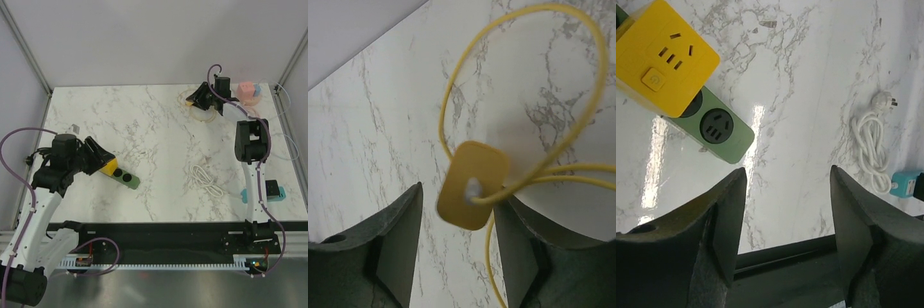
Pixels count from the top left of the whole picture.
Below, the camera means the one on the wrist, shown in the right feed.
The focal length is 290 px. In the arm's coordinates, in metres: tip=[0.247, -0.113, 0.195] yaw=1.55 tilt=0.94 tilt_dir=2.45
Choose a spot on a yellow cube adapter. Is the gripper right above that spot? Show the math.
Yellow cube adapter: pixel (655, 59)
Going straight down, the gripper lands at: (669, 128)
Gap right in the image ≈ -0.034 m
Gap up in the image ≈ 0.061 m
Image right, in the arm's axes = (cos(yaw), sin(yaw)) = (cos(1.55), sin(1.55)) = (0.021, 1.000)
Image up, in the arm's axes = (-sin(yaw), cos(yaw)) = (-1.000, 0.021)
Move = gap right * image right + gap up * image up = -0.034 * (0.021, 1.000) + 0.061 * (-1.000, 0.021) = (-0.062, -0.033) m
Goal = tip + move = (0.247, -0.113) + (-0.062, -0.033) = (0.185, -0.146) m
Distance to move = sqrt((-0.062)^2 + (-0.033)^2) = 0.070 m
Lined up (within 0.02 m)? 0.070 >= 0.02, so no
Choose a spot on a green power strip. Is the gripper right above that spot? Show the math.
Green power strip: pixel (724, 135)
Going straight down, the gripper lands at: (669, 128)
Gap right in the image ≈ 0.046 m
Gap up in the image ≈ -0.009 m
Image right, in the arm's axes = (cos(yaw), sin(yaw)) = (cos(1.55), sin(1.55)) = (0.021, 1.000)
Image up, in the arm's axes = (-sin(yaw), cos(yaw)) = (-1.000, 0.021)
Move = gap right * image right + gap up * image up = 0.046 * (0.021, 1.000) + (-0.009) * (-1.000, 0.021) = (0.010, 0.046) m
Goal = tip + move = (0.247, -0.113) + (0.010, 0.046) = (0.257, -0.067) m
Distance to move = sqrt(0.010^2 + 0.046^2) = 0.047 m
Lined up (within 0.02 m)? 0.047 >= 0.02, so no
